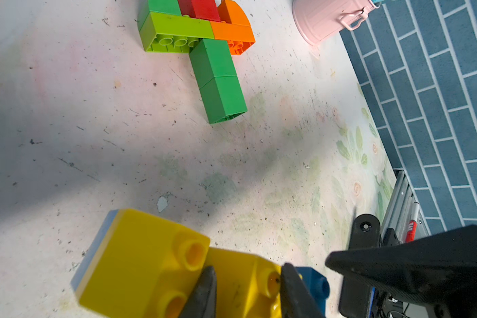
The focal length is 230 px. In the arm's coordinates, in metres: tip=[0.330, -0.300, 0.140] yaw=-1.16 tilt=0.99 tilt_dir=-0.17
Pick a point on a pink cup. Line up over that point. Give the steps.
Pink cup: at (335, 2)
Going straight down, the gripper lands at: (247, 268)
Error right in the picture ~ 0.231 m
Error up in the picture ~ 0.330 m
Picture right, in the arm's axes = (cos(yaw), sin(yaw)) = (cos(-1.16), sin(-1.16)) = (0.399, -0.917)
Picture up, in the arm's axes = (-sin(yaw), cos(yaw)) = (0.917, 0.399)
Move = error right * picture right + error up * picture up = 0.231 * (0.399, -0.917) + 0.330 * (0.917, 0.399) = (0.395, -0.080) m
Goal = tip + move = (0.330, -0.300) + (0.395, -0.080) = (0.725, -0.380) m
Distance to move = sqrt(0.395**2 + (-0.080)**2) = 0.403 m
Lined up before the move (within 0.02 m)? 0.403 >= 0.02, so no
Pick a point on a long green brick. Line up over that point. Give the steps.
Long green brick: at (170, 34)
Going straight down, the gripper lands at: (247, 268)
Error right in the picture ~ -0.012 m
Error up in the picture ~ 0.168 m
Picture right, in the arm's axes = (cos(yaw), sin(yaw)) = (cos(-1.16), sin(-1.16)) = (0.399, -0.917)
Picture up, in the arm's axes = (-sin(yaw), cos(yaw)) = (0.917, 0.399)
Move = error right * picture right + error up * picture up = -0.012 * (0.399, -0.917) + 0.168 * (0.917, 0.399) = (0.149, 0.078) m
Goal = tip + move = (0.330, -0.300) + (0.149, 0.078) = (0.479, -0.222) m
Distance to move = sqrt(0.149**2 + 0.078**2) = 0.168 m
Lined up before the move (within 0.02 m)? 0.168 >= 0.02, so no
